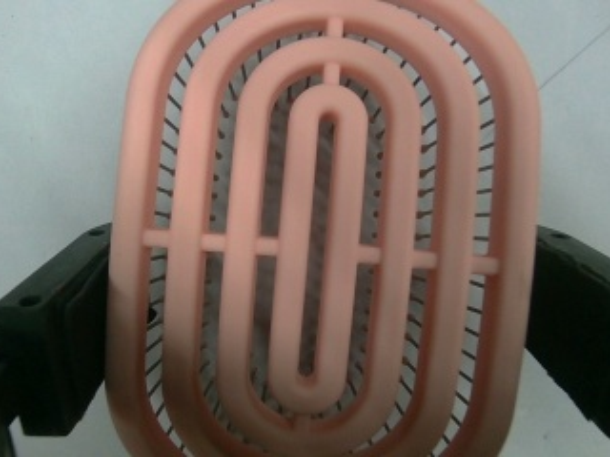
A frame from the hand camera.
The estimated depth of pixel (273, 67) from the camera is 68 millimetres.
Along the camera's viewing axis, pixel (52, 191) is 100 millimetres out.
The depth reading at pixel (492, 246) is 71 millimetres.
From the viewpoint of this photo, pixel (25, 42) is 99 millimetres away.
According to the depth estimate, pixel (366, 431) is 68 millimetres from the camera.
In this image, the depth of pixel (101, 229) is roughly 80 millimetres.
